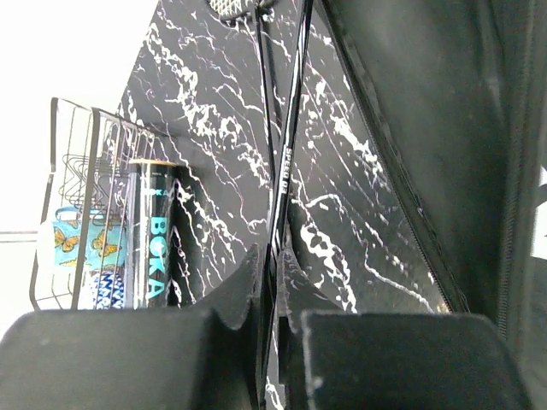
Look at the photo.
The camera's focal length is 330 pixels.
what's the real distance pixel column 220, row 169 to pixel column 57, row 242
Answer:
0.281 metres
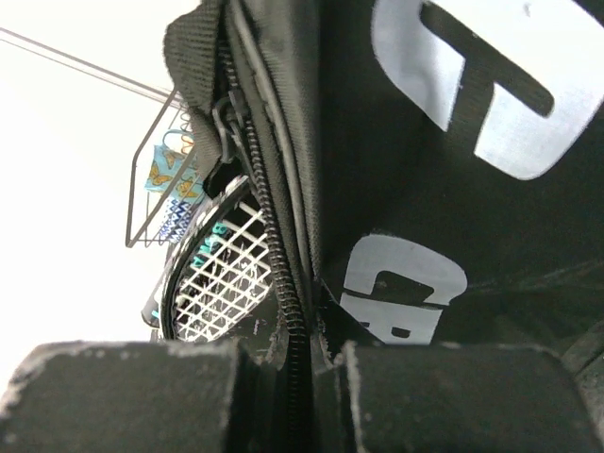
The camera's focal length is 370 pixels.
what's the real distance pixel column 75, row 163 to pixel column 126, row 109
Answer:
0.173 metres
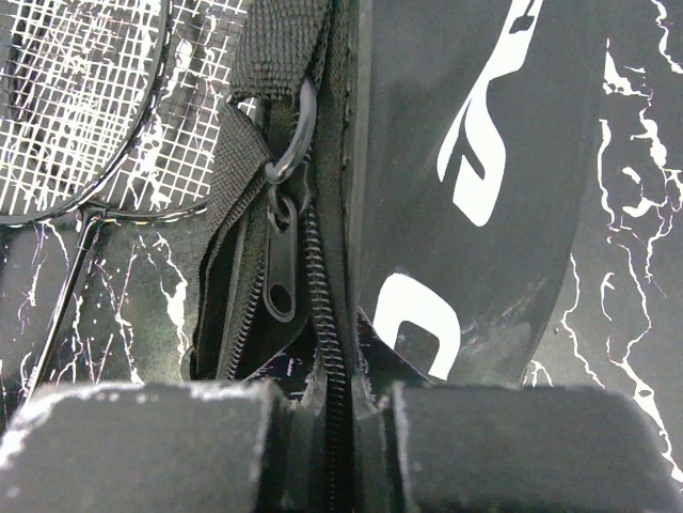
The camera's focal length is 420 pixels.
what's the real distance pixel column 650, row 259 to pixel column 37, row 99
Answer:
0.400 metres
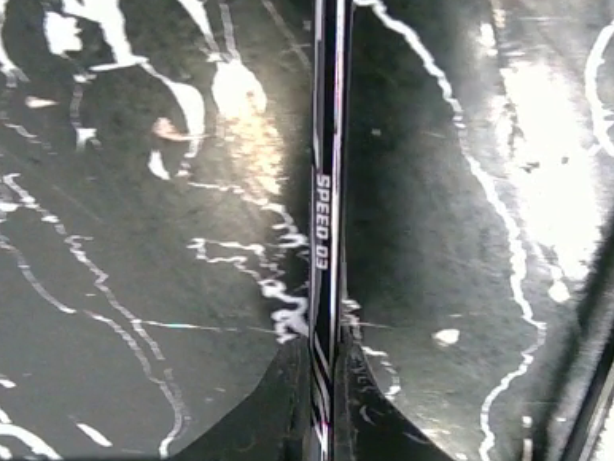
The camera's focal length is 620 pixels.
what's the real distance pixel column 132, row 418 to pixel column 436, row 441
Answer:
0.082 metres
